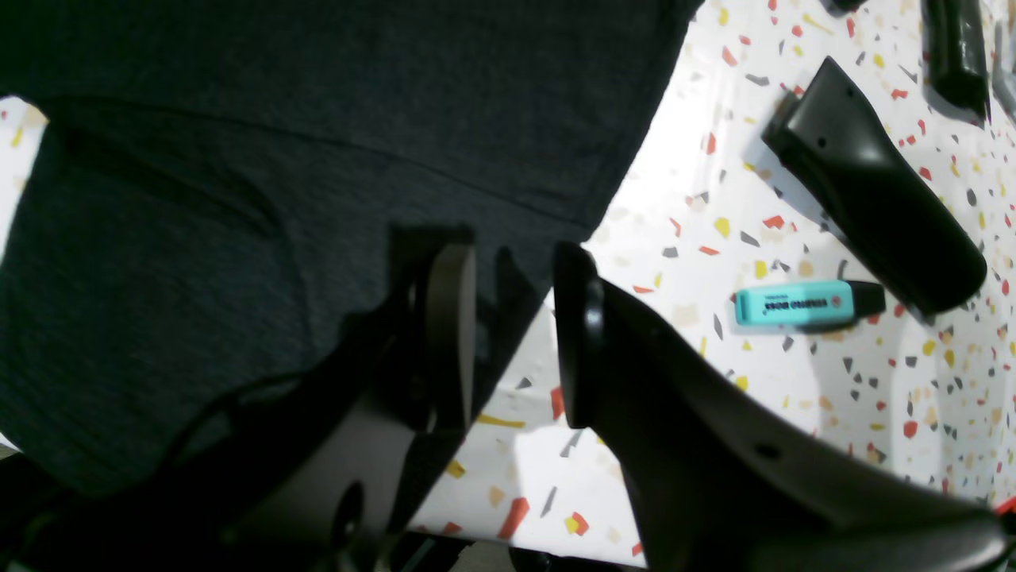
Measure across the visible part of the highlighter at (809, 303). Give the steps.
True size ≈ 2.5 cm
Opposite edges: (809, 282), (811, 325)
Size in the image = √((811 − 809)² + (325 − 282)²) = 43 px
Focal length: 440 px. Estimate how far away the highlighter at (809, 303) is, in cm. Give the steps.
Distance from the camera = focal length × true size ÷ size in the image = 440 × 2.5 ÷ 43 = 25.6 cm
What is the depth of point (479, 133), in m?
0.211
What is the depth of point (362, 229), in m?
0.195
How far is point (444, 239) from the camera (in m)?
0.203
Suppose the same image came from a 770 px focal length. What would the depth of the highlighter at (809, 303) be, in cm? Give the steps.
Distance from the camera = focal length × true size ÷ size in the image = 770 × 2.5 ÷ 43 = 44.8 cm
